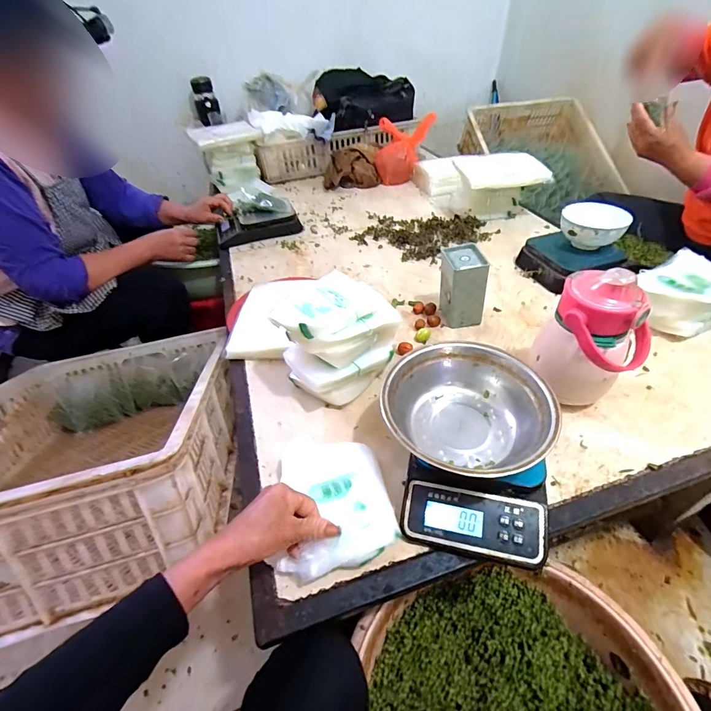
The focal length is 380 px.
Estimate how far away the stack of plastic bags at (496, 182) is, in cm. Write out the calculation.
Edges: (459, 187), (551, 182)
Physical size ≈ 24.0 cm
Apparent size = √((551 - 459)² + (187 - 182)²) = 92 px
Depth = focal length · physical size / apparent size = 380 · 24.0 / 92 = 99.1 cm
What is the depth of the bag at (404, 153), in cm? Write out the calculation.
Edges: (386, 118), (386, 185)
Physical size ≈ 21.8 cm
Apparent size = 185 - 118 = 67 px
Depth = focal length · physical size / apparent size = 380 · 21.8 / 67 = 123.6 cm
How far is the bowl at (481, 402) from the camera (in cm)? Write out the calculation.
Edges: (380, 407), (559, 407)
Physical size ≈ 21.5 cm
Apparent size = 559 - 380 = 179 px
Depth = focal length · physical size / apparent size = 380 · 21.5 / 179 = 45.6 cm
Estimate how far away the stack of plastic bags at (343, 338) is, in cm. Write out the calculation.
Edges: (377, 291), (289, 379)
Physical size ≈ 18.9 cm
Apparent size = √((377 - 289)² + (379 - 291)²) = 124 px
Depth = focal length · physical size / apparent size = 380 · 18.9 / 124 = 57.9 cm
